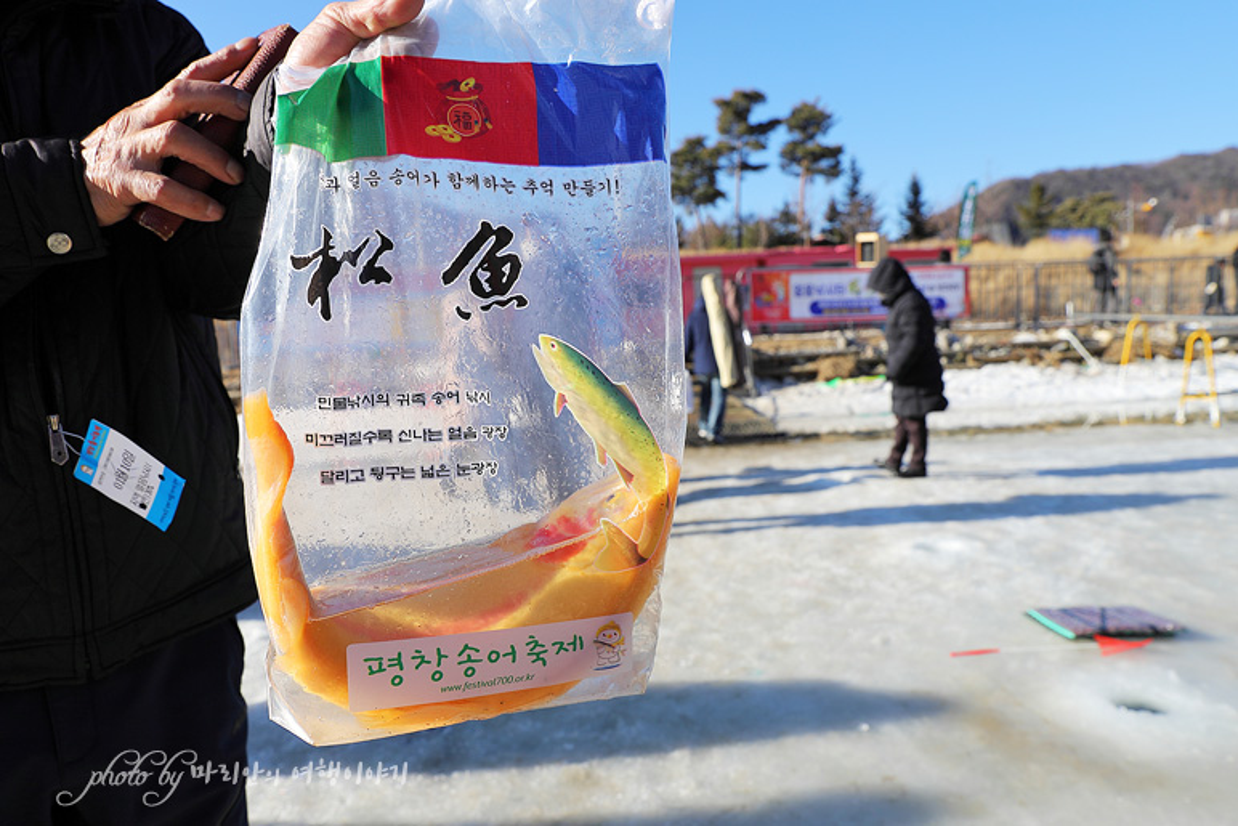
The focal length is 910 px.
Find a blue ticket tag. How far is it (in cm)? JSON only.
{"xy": [129, 475], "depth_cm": 67.3}
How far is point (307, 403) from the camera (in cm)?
58.6
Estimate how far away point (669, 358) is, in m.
0.636
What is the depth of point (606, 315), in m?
0.621
